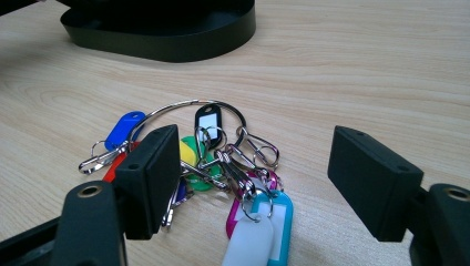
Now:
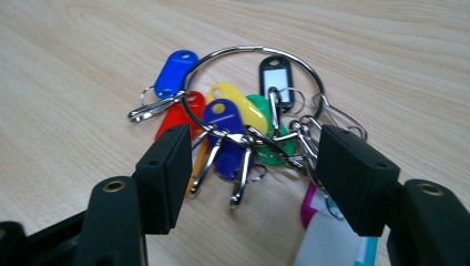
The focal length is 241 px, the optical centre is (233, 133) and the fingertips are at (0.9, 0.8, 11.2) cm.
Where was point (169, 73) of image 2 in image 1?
[119, 130]
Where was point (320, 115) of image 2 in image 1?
[242, 143]
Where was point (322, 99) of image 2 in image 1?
[242, 130]
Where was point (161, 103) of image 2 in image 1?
[109, 154]
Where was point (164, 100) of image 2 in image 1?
[112, 151]
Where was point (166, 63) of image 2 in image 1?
[118, 123]
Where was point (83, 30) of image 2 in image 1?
[52, 108]
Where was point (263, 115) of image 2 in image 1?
[193, 151]
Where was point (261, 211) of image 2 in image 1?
[191, 231]
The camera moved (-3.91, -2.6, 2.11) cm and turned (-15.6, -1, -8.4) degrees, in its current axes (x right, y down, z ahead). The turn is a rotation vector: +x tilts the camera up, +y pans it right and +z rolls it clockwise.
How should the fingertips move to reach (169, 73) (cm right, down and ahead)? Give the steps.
In image 1: (119, 130)
Lens distortion: small
Without the rotation = (119, 130) rotated by (15.6, 1, 8.4) degrees = (125, 46)
Disparity in x = 125 - 169 = -44 px
Pixels from centre = 125 - 233 = -108 px
Depth = (focal length * move right - pixels from centre * move ahead) / disparity = (241 * (-3.91) - (-108) * 2.11) / (-44) = (-942.31 - (-227.88)) / (-44) = -714.43 / (-44) = 16.2 cm
Right of the camera = (x - centre x) * depth / focal length = (169 - 233) * 16.2 / 241 = -4.3 cm
Down from the camera = (y - centre y) * depth / focal length = (73 - 133) * 16.2 / 241 = -4.0 cm
From the fingertips = (right, down, depth) - fingertips = (-4.3, -4.0, 16.2) - (0.9, 0.8, 11.2) = (-5.2, -4.8, 5.0) cm
Would closing now pinch that exact spot? no
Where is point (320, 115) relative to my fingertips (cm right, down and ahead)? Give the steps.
In image 1: (242, 143)
Lens distortion: small
Without the rotation = (242, 143) rotated by (15.6, 1, 8.4) degrees = (250, 78)
Disparity in x = 250 - 320 = -70 px
Pixels from centre = 250 - 233 = 17 px
Depth = (focal length * move right - pixels from centre * move ahead) / disparity = (241 * (-3.91) - 17 * 2.11) / (-70) = (-942.31 - 35.87) / (-70) = -978.18 / (-70) = 14.0 cm
Right of the camera = (x - centre x) * depth / focal length = (320 - 233) * 14.0 / 241 = 5.1 cm
Down from the camera = (y - centre y) * depth / focal length = (115 - 133) * 14.0 / 241 = -1.0 cm
From the fingertips = (right, down, depth) - fingertips = (5.1, -1.0, 14.0) - (0.9, 0.8, 11.2) = (4.2, -1.8, 2.8) cm
Would closing now pinch that exact spot? no
